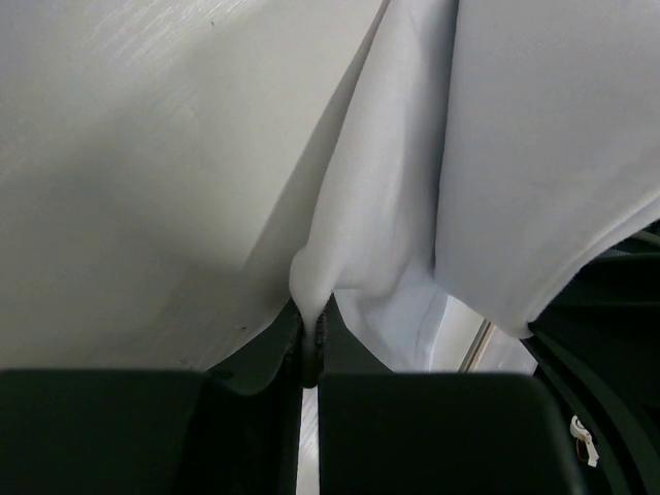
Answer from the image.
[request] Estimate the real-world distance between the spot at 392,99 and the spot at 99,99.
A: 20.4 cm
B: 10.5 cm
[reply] B
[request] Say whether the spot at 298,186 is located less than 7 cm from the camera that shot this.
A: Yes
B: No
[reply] B
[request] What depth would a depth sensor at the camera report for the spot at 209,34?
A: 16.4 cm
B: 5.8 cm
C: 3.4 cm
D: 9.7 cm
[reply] D
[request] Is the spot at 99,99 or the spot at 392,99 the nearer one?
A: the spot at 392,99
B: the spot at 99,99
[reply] B
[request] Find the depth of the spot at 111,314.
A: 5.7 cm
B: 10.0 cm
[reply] B
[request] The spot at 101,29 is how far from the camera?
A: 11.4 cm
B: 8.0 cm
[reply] B
